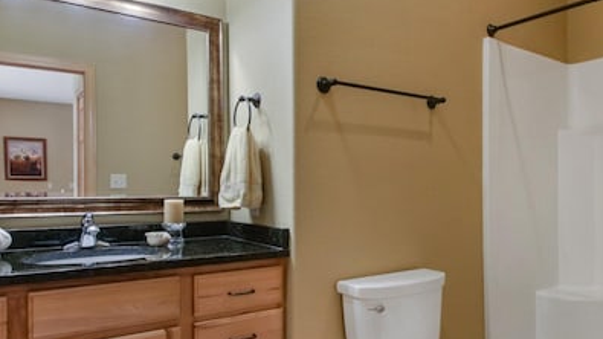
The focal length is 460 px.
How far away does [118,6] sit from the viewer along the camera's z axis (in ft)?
6.49

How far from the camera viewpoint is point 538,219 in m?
2.38

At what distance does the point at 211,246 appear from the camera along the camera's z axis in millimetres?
1824

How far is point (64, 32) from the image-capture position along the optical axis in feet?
6.20

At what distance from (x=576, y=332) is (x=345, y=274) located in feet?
4.51

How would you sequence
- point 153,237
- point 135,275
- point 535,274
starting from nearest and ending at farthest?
point 135,275 < point 153,237 < point 535,274

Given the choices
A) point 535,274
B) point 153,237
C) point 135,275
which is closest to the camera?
point 135,275

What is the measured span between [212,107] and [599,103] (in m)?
2.09

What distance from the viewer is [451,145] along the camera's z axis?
208cm

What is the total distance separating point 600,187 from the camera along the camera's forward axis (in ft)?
8.01

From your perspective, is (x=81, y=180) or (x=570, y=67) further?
(x=570, y=67)

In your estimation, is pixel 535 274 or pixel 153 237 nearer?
pixel 153 237

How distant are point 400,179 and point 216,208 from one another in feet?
2.76

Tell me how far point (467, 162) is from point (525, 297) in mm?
804

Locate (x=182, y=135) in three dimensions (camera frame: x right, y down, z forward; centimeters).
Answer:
(-52, -15, 209)

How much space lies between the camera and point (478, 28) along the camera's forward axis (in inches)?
86.5

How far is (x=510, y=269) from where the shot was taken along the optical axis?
2.22 m

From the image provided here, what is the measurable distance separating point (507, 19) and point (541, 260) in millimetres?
1284

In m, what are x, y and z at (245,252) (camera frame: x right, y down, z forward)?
(-0.19, 0.29, 1.63)

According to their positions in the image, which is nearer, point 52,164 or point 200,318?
point 200,318

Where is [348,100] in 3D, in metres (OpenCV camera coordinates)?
(0.19, -0.27, 1.79)

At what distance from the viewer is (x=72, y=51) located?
1908 mm

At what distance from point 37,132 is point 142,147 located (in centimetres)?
38
